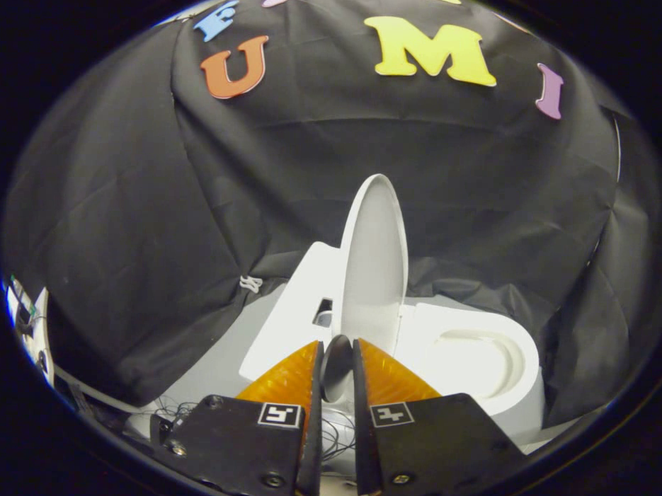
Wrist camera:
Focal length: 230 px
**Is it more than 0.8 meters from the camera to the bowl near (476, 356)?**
No

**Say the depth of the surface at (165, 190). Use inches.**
31.7 inches

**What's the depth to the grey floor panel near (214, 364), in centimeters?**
83.1 centimeters

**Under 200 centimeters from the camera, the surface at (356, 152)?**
Yes

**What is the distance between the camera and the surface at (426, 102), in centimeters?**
55.5 centimeters

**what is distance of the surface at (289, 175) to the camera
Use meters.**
0.986 meters

